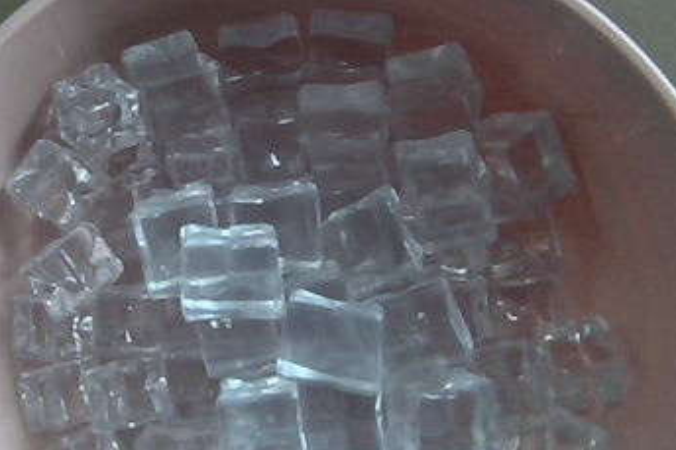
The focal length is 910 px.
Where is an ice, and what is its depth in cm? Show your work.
Position in the image: (329, 342)
Endpoints: (281, 332), (380, 350)
Apparent span = √((380 − 281)² + (350 − 332)²) = 101 px
Actual span ≈ 2.7 cm
Depth = focal length × actual span ÷ apparent span = 910 × 2.7 ÷ 101 = 24.3 cm
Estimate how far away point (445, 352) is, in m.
0.241
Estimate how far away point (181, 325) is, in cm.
25.2
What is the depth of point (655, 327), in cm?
22.8
